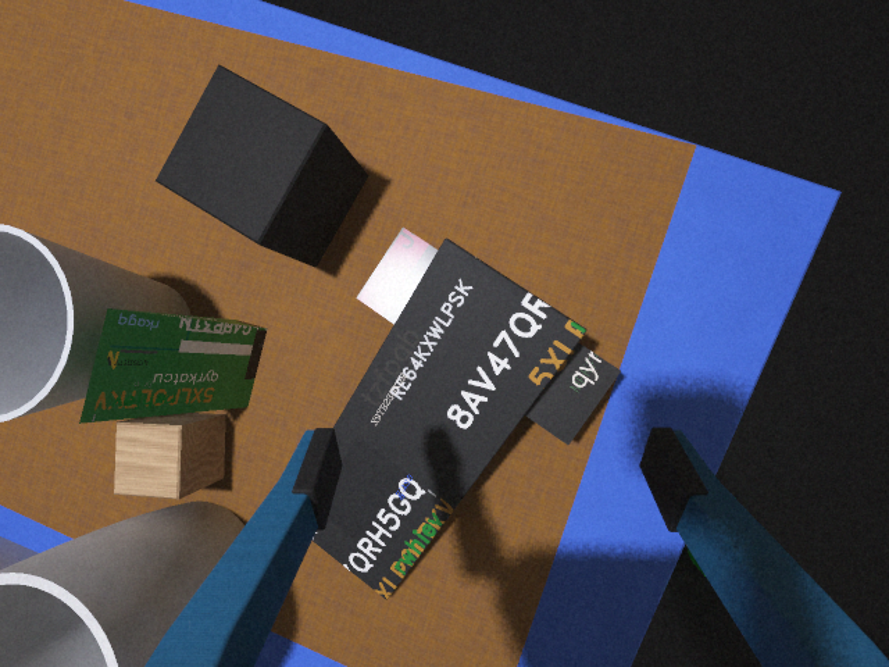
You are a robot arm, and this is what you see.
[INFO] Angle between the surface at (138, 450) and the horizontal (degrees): 0 deg
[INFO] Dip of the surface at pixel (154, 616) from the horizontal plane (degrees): 89 deg
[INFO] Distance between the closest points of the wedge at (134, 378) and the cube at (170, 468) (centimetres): 0.8 centimeters
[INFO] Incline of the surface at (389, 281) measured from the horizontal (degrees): 0 deg
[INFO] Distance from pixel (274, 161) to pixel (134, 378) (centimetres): 11.9 centimeters
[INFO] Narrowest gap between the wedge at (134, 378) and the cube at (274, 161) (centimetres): 4.7 centimeters
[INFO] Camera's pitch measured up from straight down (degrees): 8 deg
